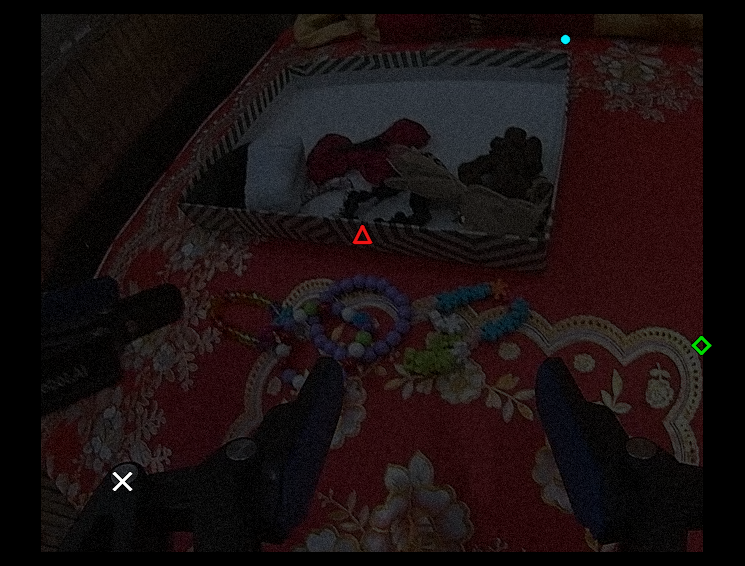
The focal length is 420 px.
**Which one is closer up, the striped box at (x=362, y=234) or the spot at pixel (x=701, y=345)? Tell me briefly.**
The spot at pixel (x=701, y=345).

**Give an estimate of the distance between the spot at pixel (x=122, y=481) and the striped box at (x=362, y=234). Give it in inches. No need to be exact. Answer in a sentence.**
The distance is about 9 in.

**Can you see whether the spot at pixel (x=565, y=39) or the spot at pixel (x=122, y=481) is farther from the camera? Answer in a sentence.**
The spot at pixel (x=565, y=39) is more distant.

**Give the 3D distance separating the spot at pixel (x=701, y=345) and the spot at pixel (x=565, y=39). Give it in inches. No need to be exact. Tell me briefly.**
About 15 in.

